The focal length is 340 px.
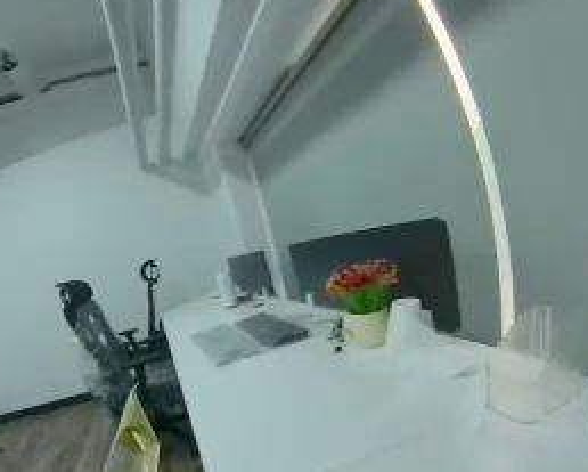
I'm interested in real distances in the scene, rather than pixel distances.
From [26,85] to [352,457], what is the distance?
3.871 metres

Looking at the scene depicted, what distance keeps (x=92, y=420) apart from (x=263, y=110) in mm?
2619

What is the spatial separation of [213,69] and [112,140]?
1713mm

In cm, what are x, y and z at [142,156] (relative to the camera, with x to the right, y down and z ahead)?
(-122.1, -74.1, 286.7)

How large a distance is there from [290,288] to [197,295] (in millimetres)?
1111

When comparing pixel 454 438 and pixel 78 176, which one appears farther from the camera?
pixel 78 176

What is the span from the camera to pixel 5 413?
88.16 inches

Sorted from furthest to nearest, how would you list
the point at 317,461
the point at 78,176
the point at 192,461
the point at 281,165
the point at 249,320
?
the point at 78,176
the point at 281,165
the point at 192,461
the point at 249,320
the point at 317,461

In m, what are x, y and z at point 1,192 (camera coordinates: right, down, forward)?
(-2.624, -0.626, 2.583)

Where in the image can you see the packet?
[128, 448]

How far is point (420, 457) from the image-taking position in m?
0.384

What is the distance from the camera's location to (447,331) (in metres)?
0.757

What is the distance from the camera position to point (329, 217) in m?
1.809

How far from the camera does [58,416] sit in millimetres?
2353

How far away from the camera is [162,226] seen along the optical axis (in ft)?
10.240

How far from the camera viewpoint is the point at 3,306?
7.929ft

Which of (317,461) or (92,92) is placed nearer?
(317,461)

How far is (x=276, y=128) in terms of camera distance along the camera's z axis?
2.097 meters
